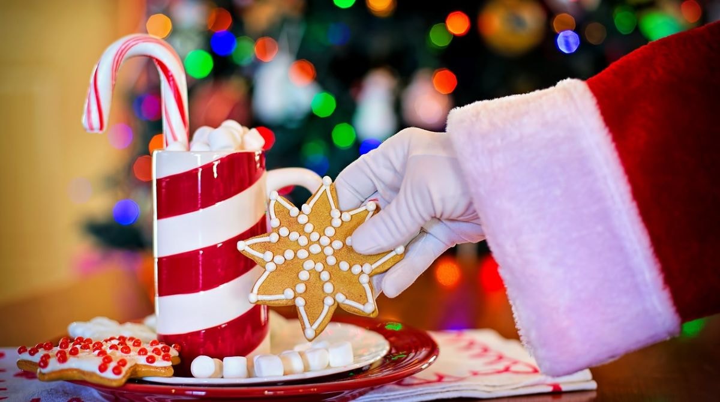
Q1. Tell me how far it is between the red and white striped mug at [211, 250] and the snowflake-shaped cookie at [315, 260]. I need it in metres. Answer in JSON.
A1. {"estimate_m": 0.069}

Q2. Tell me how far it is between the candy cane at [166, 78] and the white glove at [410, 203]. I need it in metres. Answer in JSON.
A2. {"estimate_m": 0.211}

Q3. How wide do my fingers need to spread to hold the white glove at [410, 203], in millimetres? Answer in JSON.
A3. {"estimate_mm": 93}

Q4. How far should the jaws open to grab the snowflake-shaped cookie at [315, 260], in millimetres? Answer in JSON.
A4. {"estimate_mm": 92}

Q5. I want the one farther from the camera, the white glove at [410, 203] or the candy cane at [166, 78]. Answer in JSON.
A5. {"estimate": "candy cane"}

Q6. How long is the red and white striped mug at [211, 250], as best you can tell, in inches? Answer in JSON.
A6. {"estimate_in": 5.6}

